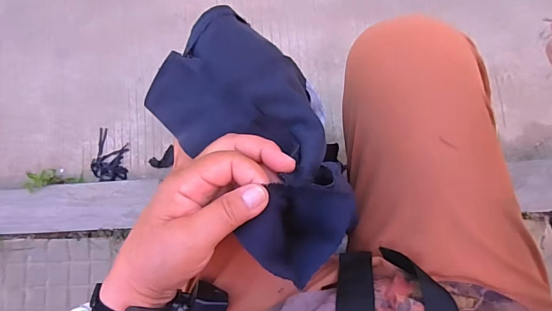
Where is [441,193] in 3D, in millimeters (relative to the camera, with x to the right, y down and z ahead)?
(145, 33, 342)

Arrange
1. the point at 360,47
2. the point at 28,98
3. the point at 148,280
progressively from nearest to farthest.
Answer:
the point at 148,280 < the point at 360,47 < the point at 28,98

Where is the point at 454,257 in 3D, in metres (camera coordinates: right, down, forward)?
(0.157, 0.090, 0.342)

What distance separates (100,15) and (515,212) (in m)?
1.042

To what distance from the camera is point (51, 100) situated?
0.984m

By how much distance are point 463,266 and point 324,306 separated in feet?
0.421

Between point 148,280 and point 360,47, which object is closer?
point 148,280

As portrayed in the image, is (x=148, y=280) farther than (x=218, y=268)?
No

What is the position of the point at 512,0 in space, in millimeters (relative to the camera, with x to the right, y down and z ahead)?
(569, -372, 949)

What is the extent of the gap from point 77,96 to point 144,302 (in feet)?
2.824

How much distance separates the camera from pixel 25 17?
102.8 cm

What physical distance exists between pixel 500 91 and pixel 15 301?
1176 millimetres

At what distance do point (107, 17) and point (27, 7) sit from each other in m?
0.237

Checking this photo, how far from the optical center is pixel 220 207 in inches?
10.25

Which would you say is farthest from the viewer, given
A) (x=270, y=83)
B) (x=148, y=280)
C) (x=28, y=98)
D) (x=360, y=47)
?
(x=28, y=98)

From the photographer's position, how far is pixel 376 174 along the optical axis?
14.81 inches

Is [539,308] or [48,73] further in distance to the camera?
[48,73]

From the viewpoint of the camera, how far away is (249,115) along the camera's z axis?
1.032 feet

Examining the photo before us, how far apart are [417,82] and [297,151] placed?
5.19 inches

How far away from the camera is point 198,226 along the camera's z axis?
0.832ft

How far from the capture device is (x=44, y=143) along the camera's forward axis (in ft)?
3.202

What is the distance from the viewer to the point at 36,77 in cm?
100.3

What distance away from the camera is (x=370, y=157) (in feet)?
1.242
